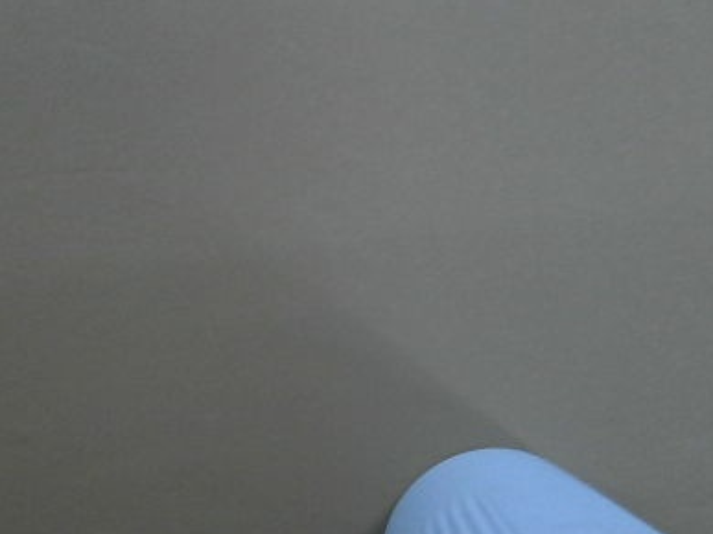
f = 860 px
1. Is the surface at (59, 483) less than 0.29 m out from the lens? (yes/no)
Yes.
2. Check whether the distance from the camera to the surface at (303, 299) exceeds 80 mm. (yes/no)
Yes.
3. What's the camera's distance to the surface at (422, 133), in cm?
20.7 cm.
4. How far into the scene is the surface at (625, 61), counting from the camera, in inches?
8.3 in.
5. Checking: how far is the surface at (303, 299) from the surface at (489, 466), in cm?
6.2 cm.
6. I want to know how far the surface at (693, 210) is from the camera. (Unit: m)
0.216 m.
